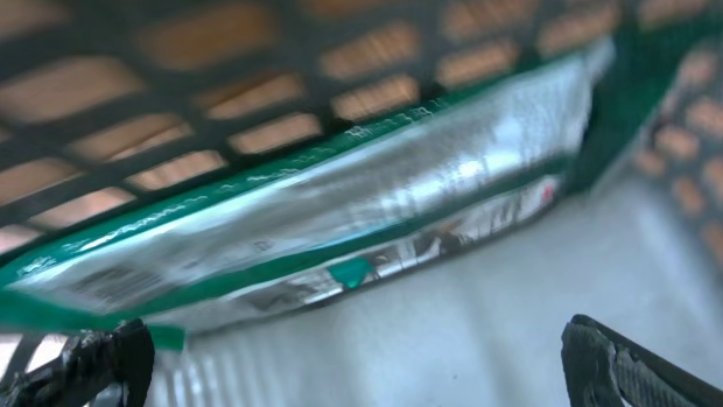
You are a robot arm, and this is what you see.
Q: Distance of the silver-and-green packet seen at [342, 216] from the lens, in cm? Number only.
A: 15.7
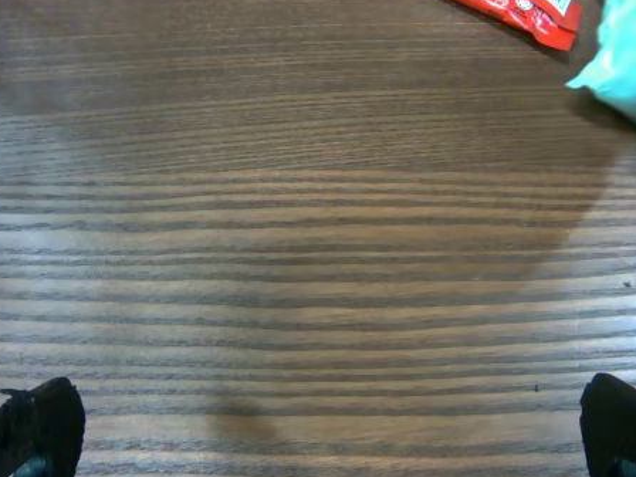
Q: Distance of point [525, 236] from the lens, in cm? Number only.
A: 18.2
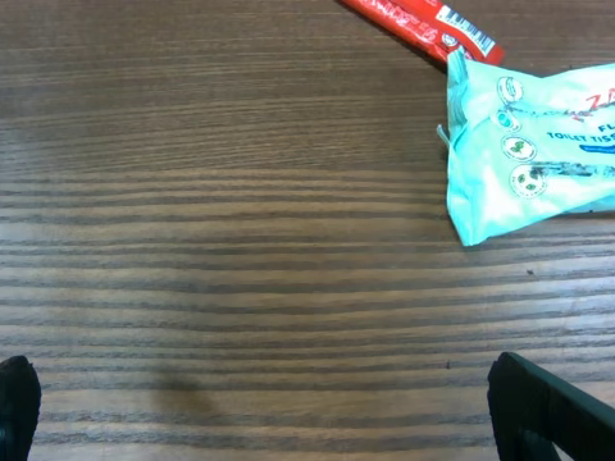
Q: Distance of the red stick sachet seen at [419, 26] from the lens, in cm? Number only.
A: 21.0
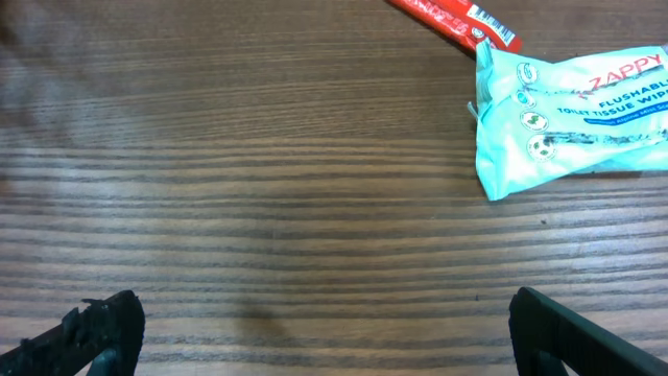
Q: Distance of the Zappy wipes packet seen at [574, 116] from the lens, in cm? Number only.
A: 17.3
